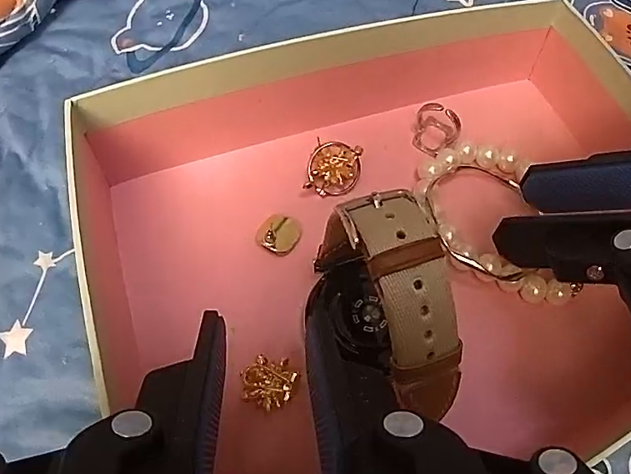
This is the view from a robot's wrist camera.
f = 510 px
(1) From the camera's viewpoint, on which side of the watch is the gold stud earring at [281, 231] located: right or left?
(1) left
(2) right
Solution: 1
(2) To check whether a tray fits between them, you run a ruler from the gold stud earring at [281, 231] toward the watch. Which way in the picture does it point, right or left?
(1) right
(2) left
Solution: 1
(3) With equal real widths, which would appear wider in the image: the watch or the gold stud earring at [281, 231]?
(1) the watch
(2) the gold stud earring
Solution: 1
